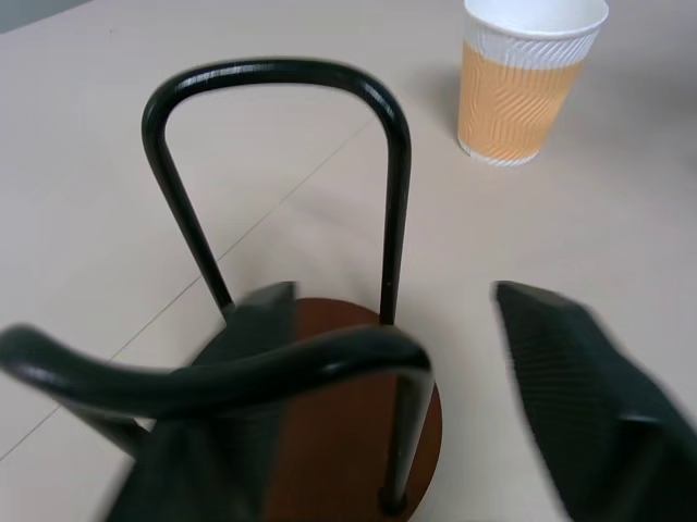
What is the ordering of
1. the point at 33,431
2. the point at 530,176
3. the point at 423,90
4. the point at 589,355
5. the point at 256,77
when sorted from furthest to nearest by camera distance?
the point at 423,90 → the point at 530,176 → the point at 33,431 → the point at 256,77 → the point at 589,355

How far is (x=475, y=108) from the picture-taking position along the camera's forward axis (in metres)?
0.255

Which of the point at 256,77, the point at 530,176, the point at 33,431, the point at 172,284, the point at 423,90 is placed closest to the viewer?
the point at 256,77

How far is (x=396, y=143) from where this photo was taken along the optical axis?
100 mm

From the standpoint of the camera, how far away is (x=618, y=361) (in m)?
0.069

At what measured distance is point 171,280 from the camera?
8.80 inches

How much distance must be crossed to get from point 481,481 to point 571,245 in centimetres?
13.7

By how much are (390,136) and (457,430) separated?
0.401 feet

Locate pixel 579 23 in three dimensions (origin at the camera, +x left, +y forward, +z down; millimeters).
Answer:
(-123, 226, -128)

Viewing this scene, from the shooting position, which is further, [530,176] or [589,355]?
[530,176]

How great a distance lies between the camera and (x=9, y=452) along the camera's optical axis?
172 mm

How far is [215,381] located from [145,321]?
0.539 feet

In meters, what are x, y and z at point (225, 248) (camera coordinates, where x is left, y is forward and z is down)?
(0.068, 0.236, -0.007)

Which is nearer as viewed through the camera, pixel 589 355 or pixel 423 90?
pixel 589 355

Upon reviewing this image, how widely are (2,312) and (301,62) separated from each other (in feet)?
0.711

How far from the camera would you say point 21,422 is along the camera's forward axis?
7.04 inches

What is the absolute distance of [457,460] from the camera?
0.526 ft

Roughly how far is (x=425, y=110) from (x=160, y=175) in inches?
9.67

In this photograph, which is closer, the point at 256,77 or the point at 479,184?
the point at 256,77

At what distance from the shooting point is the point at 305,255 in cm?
23.1

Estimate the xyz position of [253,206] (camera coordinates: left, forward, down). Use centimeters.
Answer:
(5.8, 25.7, -3.4)

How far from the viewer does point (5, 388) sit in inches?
7.45

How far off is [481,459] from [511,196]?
15.7 centimetres
